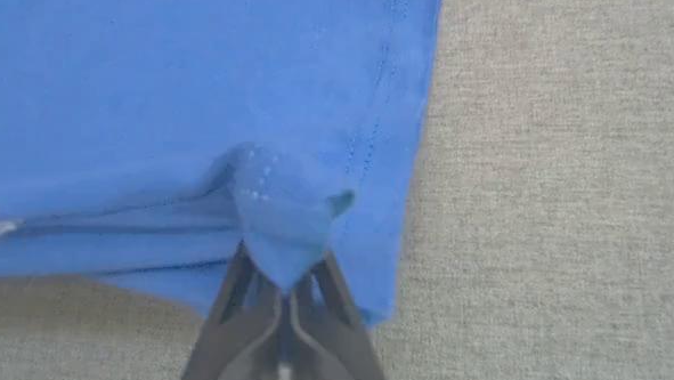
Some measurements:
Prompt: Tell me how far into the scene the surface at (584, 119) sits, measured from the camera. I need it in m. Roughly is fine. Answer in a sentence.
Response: In this image, the depth of the surface at (584, 119) is roughly 0.18 meters.

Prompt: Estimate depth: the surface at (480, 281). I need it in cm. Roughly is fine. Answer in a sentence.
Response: The surface at (480, 281) lies at roughly 17 centimeters from the camera.

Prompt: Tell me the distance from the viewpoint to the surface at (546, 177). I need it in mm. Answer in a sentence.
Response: The camera is separated from the surface at (546, 177) by 180 millimeters.

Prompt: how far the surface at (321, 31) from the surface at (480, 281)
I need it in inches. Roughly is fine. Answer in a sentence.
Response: As the crow flies, the surface at (321, 31) to the surface at (480, 281) is 4 inches.

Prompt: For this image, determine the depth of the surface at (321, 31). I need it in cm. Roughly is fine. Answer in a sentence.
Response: The distance from the camera to the surface at (321, 31) is 20 centimeters.

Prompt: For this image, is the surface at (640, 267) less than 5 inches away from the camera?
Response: Nope

